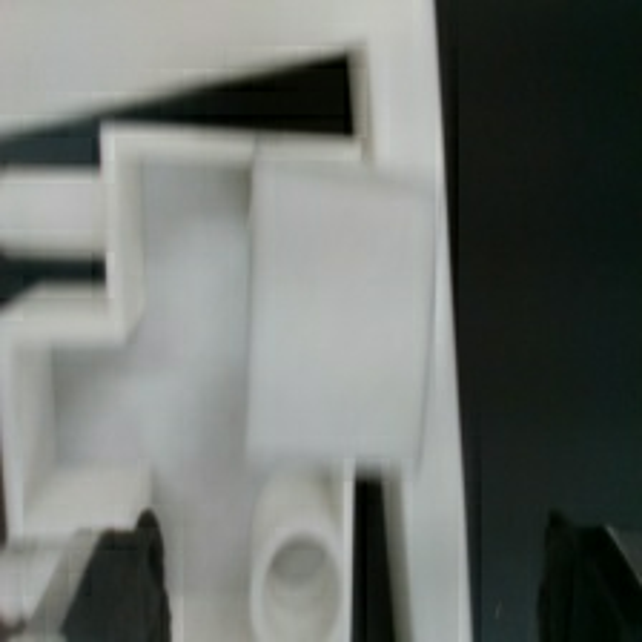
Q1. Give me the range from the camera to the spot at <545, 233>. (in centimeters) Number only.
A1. 17

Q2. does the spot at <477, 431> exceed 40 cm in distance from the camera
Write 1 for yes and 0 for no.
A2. 0

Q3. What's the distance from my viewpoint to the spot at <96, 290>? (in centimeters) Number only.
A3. 15

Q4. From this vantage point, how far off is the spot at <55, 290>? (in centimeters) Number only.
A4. 14

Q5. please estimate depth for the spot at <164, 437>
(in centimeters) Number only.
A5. 16

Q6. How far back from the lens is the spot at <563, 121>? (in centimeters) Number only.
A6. 17

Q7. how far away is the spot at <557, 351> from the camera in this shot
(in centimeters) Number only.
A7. 18

